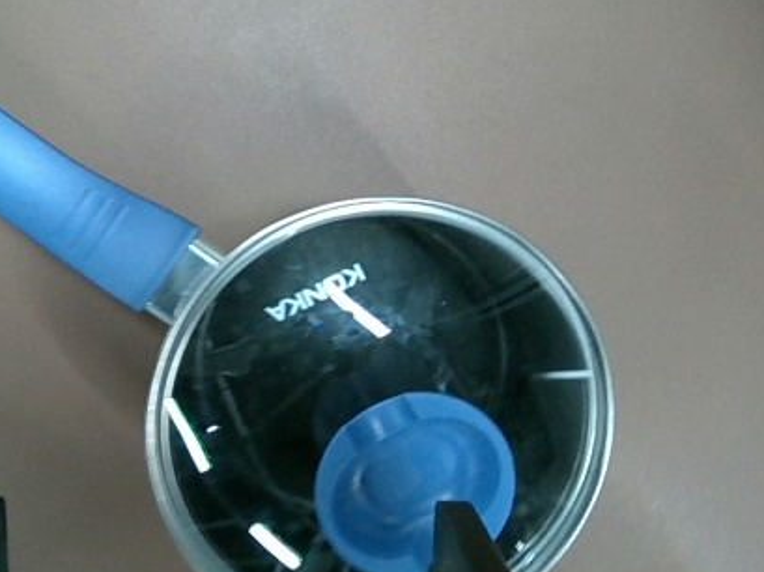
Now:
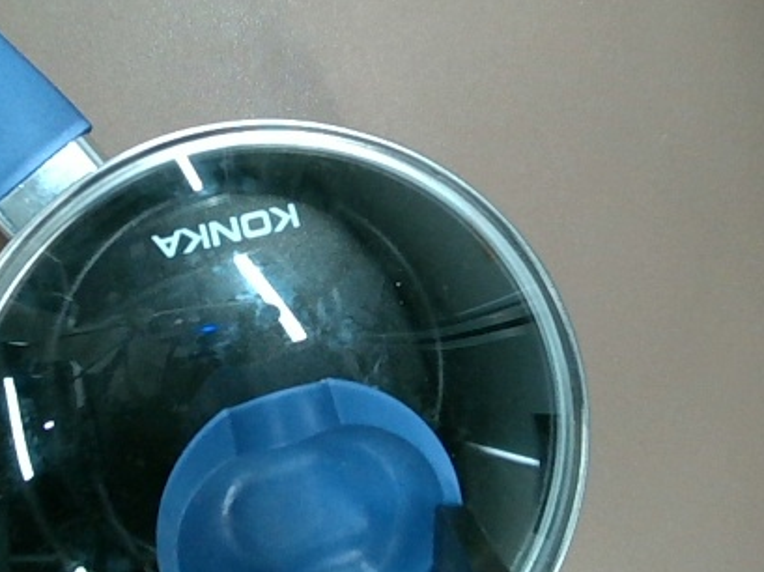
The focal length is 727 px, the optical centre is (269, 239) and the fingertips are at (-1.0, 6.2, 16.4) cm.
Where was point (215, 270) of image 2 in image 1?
[313, 322]
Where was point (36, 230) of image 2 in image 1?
[185, 320]
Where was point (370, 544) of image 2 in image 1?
[456, 488]
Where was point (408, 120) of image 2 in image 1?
[434, 132]
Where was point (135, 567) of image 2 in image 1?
[304, 527]
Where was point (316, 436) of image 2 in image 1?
[405, 429]
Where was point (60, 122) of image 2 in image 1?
[179, 234]
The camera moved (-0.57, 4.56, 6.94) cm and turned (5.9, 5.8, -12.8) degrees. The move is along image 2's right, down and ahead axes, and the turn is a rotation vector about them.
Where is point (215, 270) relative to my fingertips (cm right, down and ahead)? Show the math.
Same point in image 1: (313, 322)
Lens distortion: small
Without the rotation = (313, 322) rotated by (-5.9, -5.8, 12.8) degrees = (212, 398)
Shift in y = 398 - 270 = 128 px
Pixels from centre = 398 - 239 = 159 px
Depth = (focal length * move down - pixels from centre * move ahead) / shift = (727 * 4.56 - 159 * 6.94) / 128 = (3315.12 - 1103.46) / 128 = 2211.66 / 128 = 17.3 cm
Right of the camera = (x - centre x) * depth / focal length = (215 - 269) * 17.3 / 727 = -1.3 cm
Down from the camera = (y - centre y) * depth / focal length = (270 - 239) * 17.3 / 727 = 0.7 cm
Offset = (right, down, depth) - fingertips = (-1.3, 0.7, 17.3) - (-1.0, 6.2, 16.4) = (-0.3, -5.5, 0.9) cm
Is that point where the fingertips would close? no
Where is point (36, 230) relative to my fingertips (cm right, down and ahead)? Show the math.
Same point in image 1: (185, 320)
Lens distortion: small
Without the rotation = (185, 320) rotated by (-5.9, -5.8, 12.8) degrees = (83, 369)
Shift in y = 369 - 230 = 139 px
Pixels from centre = 369 - 239 = 130 px
Depth = (focal length * move down - pixels from centre * move ahead) / shift = (727 * 4.56 - 130 * 6.94) / 139 = (3315.12 - 902.2) / 139 = 2412.92 / 139 = 17.4 cm
Right of the camera = (x - centre x) * depth / focal length = (36 - 269) * 17.4 / 727 = -5.6 cm
Down from the camera = (y - centre y) * depth / focal length = (230 - 239) * 17.4 / 727 = -0.2 cm
Offset = (right, down, depth) - fingertips = (-5.6, -0.2, 17.4) - (-1.0, 6.2, 16.4) = (-4.6, -6.4, 1.0) cm
Is that point where the fingertips would close? no
